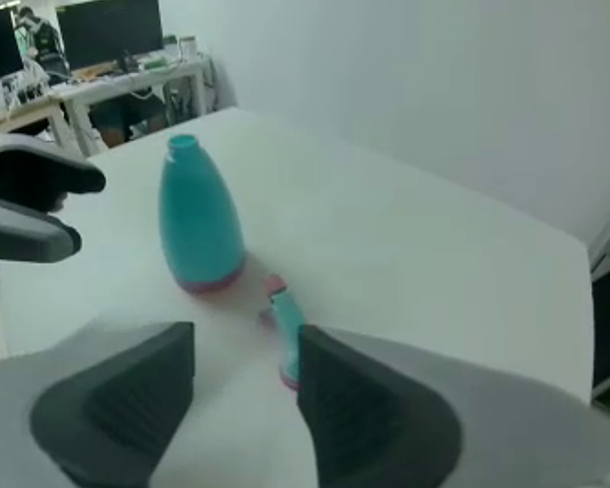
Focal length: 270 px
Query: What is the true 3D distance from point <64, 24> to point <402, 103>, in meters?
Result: They're about 1.595m apart.
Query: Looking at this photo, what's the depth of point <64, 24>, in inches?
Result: It's roughly 28.2in from the lens.
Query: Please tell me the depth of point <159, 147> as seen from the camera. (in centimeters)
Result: Depth: 47.1cm.
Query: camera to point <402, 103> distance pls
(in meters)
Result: Maybe 0.963m.
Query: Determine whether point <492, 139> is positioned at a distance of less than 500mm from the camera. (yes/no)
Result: No.
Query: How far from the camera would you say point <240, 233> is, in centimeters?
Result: Roughly 25.9cm.
